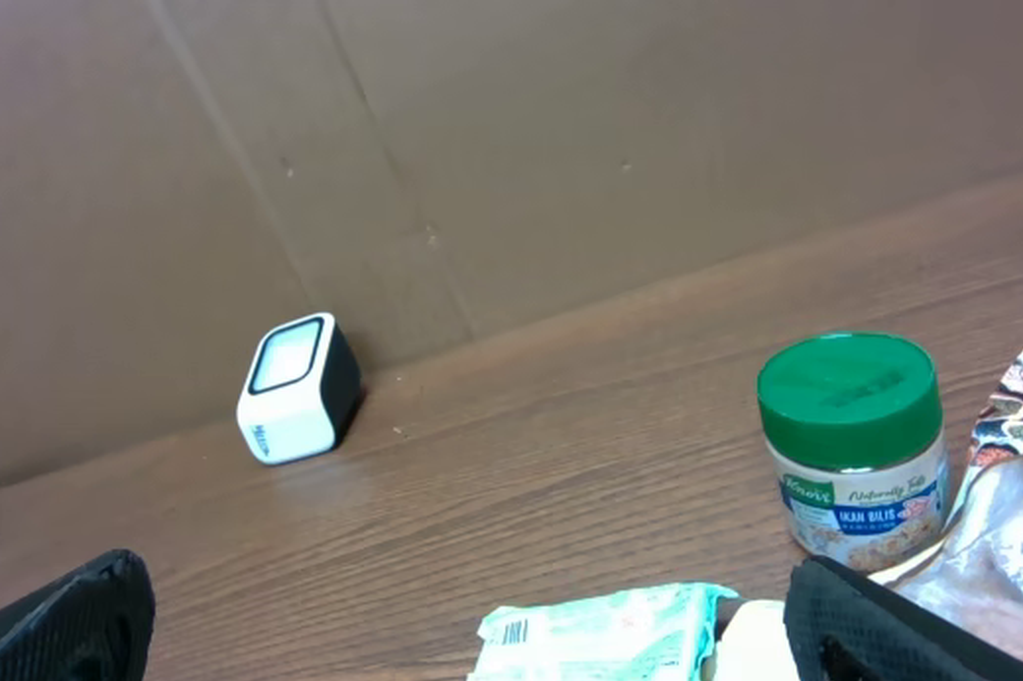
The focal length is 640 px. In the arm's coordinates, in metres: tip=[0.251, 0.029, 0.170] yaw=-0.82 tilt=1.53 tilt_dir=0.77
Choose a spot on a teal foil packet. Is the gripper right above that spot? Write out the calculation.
Teal foil packet: at (610, 650)
Going straight down, the gripper lands: below the image
Error right in the image: about -0.010 m
Error up in the image: about 0.108 m
Image right, in the arm's axes = (cos(yaw), sin(yaw)) = (cos(-0.82), sin(-0.82)) = (0.682, -0.731)
Image up, in the arm's axes = (-sin(yaw), cos(yaw)) = (0.731, 0.682)
Move = error right * image right + error up * image up = -0.010 * (0.682, -0.731) + 0.108 * (0.731, 0.682) = (0.072, 0.081) m
Target = tip + move = (0.251, 0.029) + (0.072, 0.081) = (0.323, 0.110) m
Length of the move = sqrt(0.072^2 + 0.081^2) = 0.108 m
Lined up (within 0.02 m)? 0.108 >= 0.02, so no
